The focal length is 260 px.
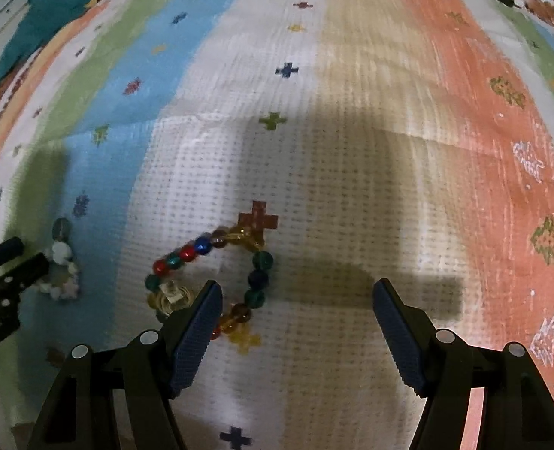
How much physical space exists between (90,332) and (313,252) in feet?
0.48

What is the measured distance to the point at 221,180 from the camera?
139 millimetres

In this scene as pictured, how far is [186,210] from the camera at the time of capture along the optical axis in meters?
0.14

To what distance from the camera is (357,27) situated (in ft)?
0.57

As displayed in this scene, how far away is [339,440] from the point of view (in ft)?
0.31

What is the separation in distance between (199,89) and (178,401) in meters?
0.20

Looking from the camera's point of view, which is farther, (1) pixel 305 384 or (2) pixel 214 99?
(2) pixel 214 99

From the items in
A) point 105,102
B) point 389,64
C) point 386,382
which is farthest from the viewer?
point 105,102

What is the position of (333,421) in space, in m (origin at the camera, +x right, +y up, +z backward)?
(0.024, -0.093, -0.097)

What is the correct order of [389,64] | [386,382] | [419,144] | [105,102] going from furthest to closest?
[105,102] → [389,64] → [419,144] → [386,382]

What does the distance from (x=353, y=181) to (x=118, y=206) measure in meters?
0.14

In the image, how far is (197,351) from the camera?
3.32 inches

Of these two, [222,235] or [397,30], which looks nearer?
[222,235]

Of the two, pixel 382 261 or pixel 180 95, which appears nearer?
pixel 382 261

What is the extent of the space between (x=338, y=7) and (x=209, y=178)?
0.21m

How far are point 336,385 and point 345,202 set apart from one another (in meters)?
0.09

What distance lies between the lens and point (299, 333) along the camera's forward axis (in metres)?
0.11

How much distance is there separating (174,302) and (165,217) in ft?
0.15

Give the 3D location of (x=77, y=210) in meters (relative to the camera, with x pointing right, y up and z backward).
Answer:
(-0.147, 0.010, -0.153)

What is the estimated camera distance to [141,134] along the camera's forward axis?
16.1 centimetres

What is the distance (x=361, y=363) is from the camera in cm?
10.4

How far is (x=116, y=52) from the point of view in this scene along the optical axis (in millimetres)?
216

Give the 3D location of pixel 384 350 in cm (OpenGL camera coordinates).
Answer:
(4.8, -5.8, -10.4)
